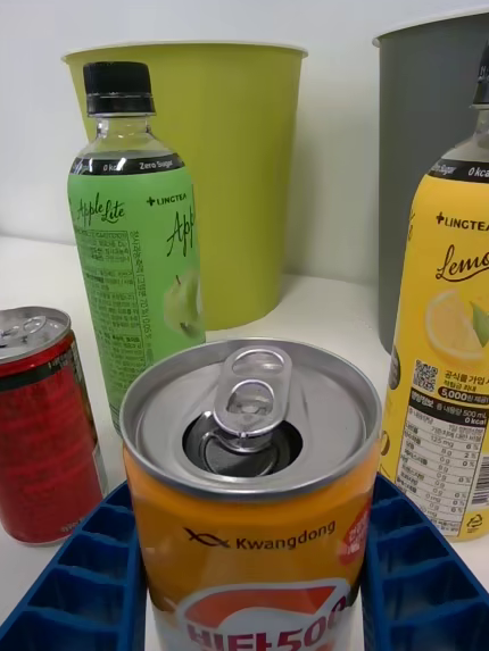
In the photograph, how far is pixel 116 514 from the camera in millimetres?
122

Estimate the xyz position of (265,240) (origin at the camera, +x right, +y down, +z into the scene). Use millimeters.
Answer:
(19, -77, 406)

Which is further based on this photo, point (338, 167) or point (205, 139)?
point (338, 167)

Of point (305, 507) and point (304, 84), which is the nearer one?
point (305, 507)

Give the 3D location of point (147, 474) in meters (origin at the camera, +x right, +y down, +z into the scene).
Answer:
(-0.019, 0.030, 0.089)

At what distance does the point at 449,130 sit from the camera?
0.254 m

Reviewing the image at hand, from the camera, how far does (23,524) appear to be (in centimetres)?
20.5

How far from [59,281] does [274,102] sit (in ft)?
1.123

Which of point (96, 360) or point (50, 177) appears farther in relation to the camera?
point (50, 177)

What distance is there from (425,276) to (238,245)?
239 millimetres

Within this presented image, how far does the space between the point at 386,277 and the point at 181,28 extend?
0.352 m

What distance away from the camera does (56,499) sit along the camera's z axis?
201 millimetres

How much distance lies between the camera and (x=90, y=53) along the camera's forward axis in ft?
1.039

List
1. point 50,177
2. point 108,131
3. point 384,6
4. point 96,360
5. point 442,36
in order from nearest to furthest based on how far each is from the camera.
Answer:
1. point 108,131
2. point 442,36
3. point 96,360
4. point 384,6
5. point 50,177

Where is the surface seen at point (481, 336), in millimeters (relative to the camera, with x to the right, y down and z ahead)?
(86, 4, 159)

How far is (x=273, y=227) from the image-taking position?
41.0cm

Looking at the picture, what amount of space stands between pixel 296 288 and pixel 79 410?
0.347 m

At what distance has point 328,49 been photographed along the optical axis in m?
0.427

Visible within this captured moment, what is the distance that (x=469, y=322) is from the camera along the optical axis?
159mm

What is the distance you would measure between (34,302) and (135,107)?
13.67 inches

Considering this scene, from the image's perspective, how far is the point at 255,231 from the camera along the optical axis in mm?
391

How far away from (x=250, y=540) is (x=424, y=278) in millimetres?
120

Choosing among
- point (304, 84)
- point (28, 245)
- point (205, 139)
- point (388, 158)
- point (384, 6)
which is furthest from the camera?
point (28, 245)
